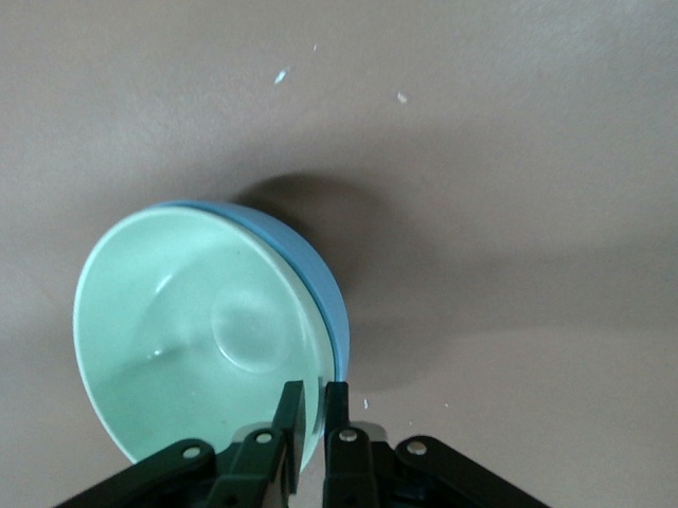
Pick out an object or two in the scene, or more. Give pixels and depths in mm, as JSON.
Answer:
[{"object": "blue bowl", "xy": [310, 262], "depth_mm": 173}, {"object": "green bowl", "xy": [191, 329], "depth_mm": 214}]

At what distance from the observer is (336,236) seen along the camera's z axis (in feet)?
0.69

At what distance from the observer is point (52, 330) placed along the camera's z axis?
28.4 cm

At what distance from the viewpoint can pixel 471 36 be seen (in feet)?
0.54

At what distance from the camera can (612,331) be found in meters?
0.19

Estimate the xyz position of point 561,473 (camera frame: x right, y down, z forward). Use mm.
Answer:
(125, 124, 230)

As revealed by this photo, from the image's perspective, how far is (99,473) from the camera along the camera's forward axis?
32.9 cm

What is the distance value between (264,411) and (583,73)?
20.8cm

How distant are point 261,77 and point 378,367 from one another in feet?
0.54

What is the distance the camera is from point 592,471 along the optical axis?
0.23 m

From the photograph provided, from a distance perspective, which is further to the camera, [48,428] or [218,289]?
[48,428]

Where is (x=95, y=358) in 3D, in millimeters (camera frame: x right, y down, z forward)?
(-110, 46, 182)

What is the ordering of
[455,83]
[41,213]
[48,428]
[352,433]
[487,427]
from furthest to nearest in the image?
[48,428] > [41,213] > [487,427] > [455,83] > [352,433]

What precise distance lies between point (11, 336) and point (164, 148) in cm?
20.5

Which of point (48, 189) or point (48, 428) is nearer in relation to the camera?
point (48, 189)

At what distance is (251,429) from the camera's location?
0.455ft

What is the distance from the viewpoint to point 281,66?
0.19 m

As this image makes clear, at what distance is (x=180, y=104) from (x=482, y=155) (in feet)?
0.49
